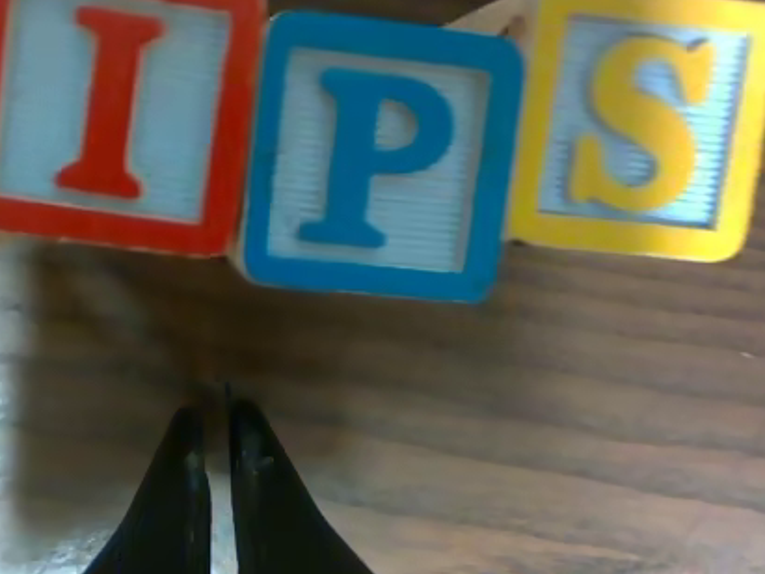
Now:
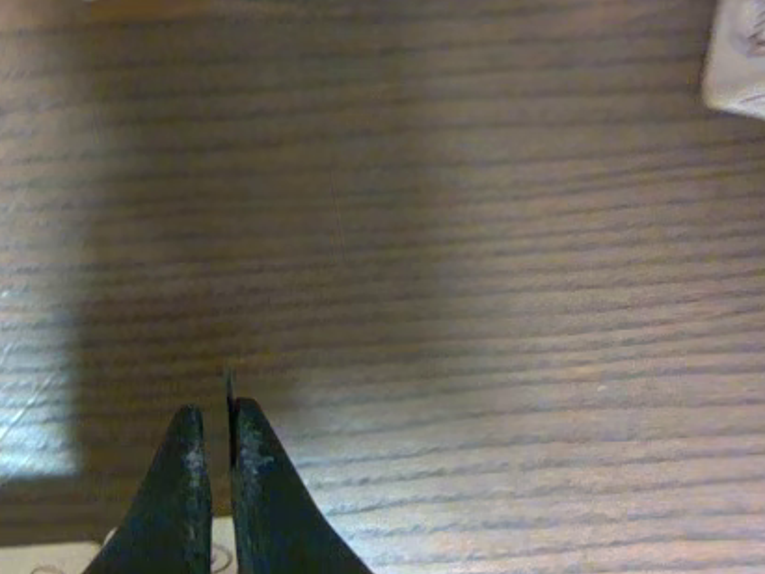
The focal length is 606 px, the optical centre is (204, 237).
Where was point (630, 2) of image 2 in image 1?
out of view
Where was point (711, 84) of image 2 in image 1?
out of view
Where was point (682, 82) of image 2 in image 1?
out of view
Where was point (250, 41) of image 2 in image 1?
out of view
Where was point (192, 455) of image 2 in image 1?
on the gripper
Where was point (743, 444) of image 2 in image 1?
out of view
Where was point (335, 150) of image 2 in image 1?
out of view
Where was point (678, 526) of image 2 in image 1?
out of view
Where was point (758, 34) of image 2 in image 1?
out of view
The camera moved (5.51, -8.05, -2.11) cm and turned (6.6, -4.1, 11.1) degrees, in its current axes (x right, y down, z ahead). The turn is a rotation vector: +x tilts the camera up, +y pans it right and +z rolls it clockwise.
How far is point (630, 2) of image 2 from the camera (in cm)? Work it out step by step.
Same point in image 1: out of view, so can't triangulate
Depth by eye ≈ 11.9 cm
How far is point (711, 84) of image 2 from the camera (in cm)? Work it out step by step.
Same point in image 1: out of view, so can't triangulate
Depth by eye ≈ 11.7 cm
